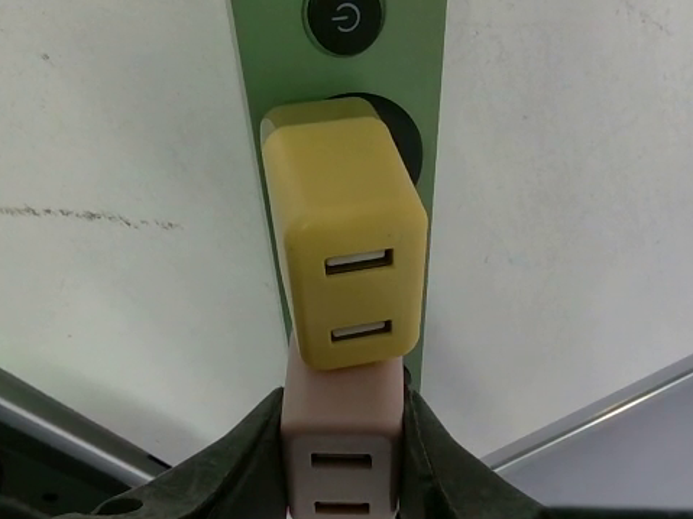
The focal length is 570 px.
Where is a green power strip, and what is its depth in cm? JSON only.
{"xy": [295, 20], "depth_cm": 11.6}
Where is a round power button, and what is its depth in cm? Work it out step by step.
Location: (343, 3)
Edges: (307, 15), (382, 15)
Apparent size = 382 - 307 = 75 px
True size ≈ 1.6 cm
Distance = focal length × true size / apparent size = 570 × 1.6 / 75 = 12.2 cm
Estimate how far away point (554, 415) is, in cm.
31.6
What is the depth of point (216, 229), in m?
0.18
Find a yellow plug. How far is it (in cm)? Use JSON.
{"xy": [349, 219], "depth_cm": 9.8}
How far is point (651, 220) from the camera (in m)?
0.22
